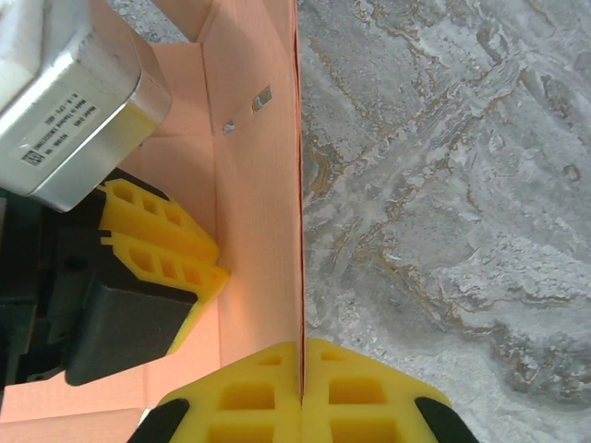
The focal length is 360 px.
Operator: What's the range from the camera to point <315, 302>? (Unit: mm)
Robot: Roughly 211 mm.
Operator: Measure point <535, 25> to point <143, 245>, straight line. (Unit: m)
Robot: Roughly 0.287 m.
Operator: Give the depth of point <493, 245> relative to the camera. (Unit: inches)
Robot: Roughly 9.2 in.
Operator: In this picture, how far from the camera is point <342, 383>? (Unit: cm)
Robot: Roughly 7.2 cm.
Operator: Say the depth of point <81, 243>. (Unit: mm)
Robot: Roughly 113 mm.
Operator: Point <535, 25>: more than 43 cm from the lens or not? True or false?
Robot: False.
